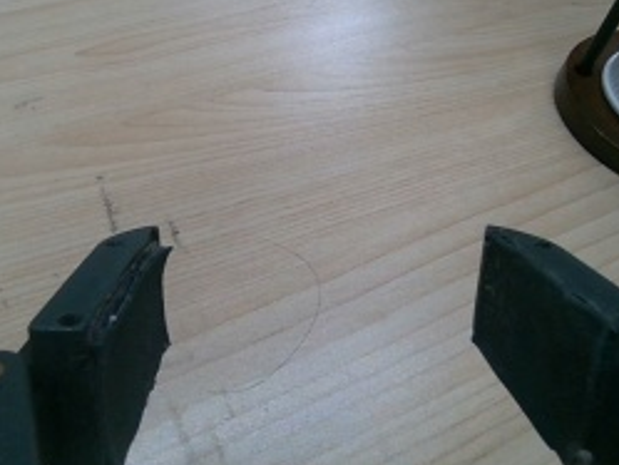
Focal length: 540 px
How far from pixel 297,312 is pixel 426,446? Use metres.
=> 0.059 metres
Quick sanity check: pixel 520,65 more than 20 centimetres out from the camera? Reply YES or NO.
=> YES
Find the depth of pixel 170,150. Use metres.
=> 0.224 metres
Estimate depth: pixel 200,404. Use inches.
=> 6.5 inches
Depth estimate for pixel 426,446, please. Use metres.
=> 0.168 metres
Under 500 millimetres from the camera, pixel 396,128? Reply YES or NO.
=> YES
